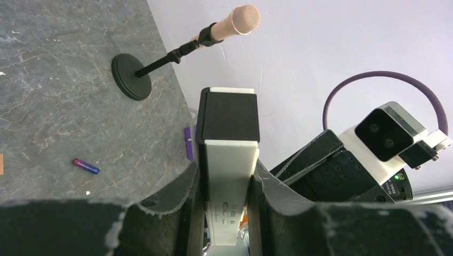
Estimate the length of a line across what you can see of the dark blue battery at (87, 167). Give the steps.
Physical size ~ 4.3 cm
Edges: (73, 160), (98, 172)
Size in the image = sqrt((98 - 73)**2 + (172 - 160)**2) = 28 px
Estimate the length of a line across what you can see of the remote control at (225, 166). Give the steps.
Physical size ~ 2.2 cm
Edges: (200, 166), (255, 166)
Size in the image = 255 - 200 = 55 px
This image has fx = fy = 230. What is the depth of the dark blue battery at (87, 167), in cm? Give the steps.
Depth = focal length * physical size / size in the image = 230 * 4.3 / 28 = 35.3 cm
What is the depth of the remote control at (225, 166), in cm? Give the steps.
Depth = focal length * physical size / size in the image = 230 * 2.2 / 55 = 9.2 cm
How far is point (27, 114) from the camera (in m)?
0.320
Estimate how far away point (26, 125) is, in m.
0.315
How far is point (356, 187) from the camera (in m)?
0.206
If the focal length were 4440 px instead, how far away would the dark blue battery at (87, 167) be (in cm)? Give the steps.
Depth = focal length * physical size / size in the image = 4440 * 4.3 / 28 = 681.9 cm
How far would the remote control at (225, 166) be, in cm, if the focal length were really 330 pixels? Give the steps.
Depth = focal length * physical size / size in the image = 330 * 2.2 / 55 = 13.2 cm
